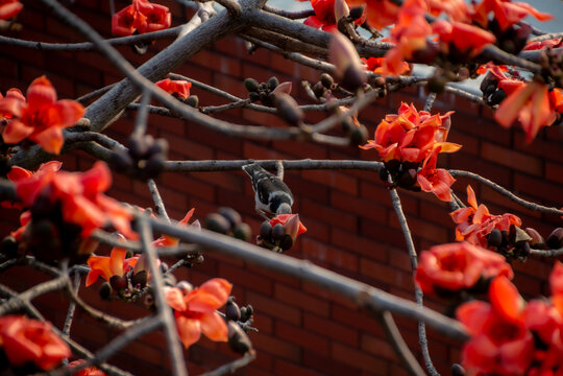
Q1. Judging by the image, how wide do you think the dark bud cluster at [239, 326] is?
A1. 0.04 meters

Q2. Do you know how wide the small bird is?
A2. 0.07 meters

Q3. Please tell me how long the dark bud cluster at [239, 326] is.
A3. 0.10 meters

